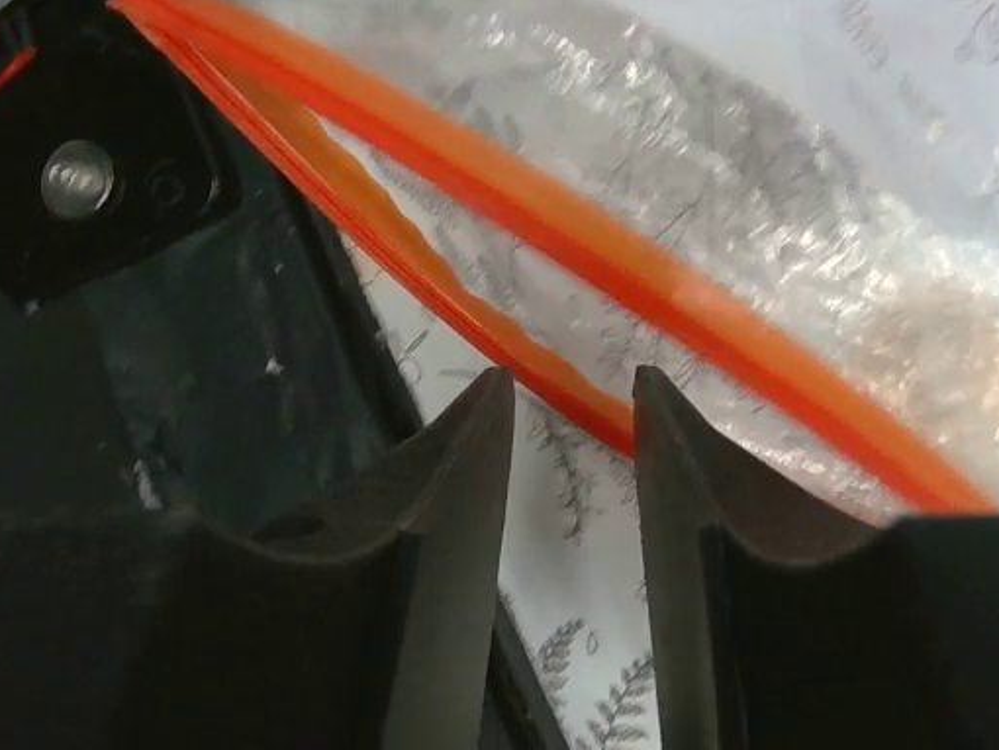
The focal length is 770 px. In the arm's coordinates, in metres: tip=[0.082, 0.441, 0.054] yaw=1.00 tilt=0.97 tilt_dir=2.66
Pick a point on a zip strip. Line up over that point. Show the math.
Zip strip: at (598, 251)
Spot straight below the gripper: (592, 382)
Offset right in the picture: about 0.004 m
Offset up in the picture: about 0.029 m
Picture right, in the arm's axes = (cos(yaw), sin(yaw)) = (cos(1.00), sin(1.00)) = (0.540, 0.841)
Picture up, in the arm's axes = (-sin(yaw), cos(yaw)) = (-0.841, 0.540)
Move = offset right * picture right + offset up * picture up = 0.004 * (0.540, 0.841) + 0.029 * (-0.841, 0.540) = (-0.022, 0.019) m
Goal = tip + move = (0.082, 0.441) + (-0.022, 0.019) = (0.060, 0.460) m
Length of the move = sqrt((-0.022)^2 + 0.019^2) = 0.029 m
Lined up already (within 0.02 m)? 0.029 >= 0.02, so no
